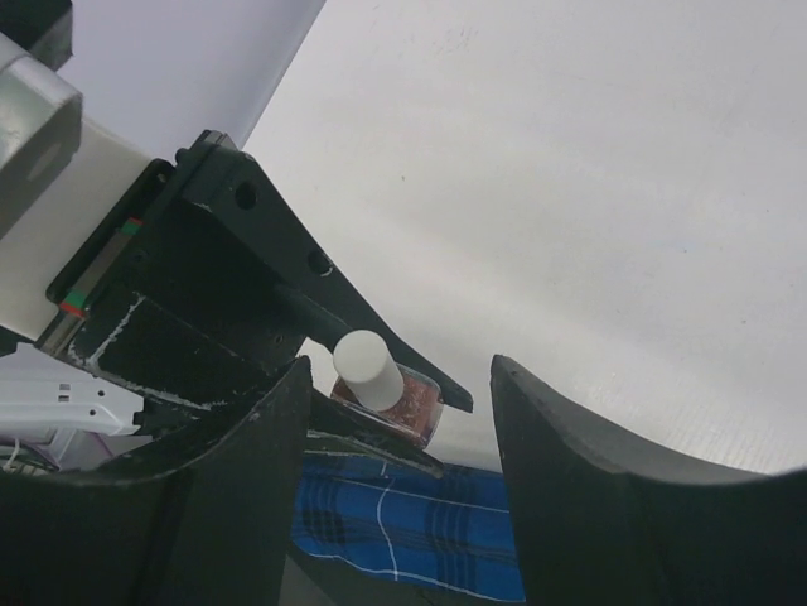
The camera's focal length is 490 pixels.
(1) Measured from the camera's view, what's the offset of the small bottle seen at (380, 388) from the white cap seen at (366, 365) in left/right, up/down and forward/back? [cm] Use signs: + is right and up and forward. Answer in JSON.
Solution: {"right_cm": 0.3, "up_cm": -0.7, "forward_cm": 0.7}
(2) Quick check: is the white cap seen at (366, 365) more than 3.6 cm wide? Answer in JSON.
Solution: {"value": false}
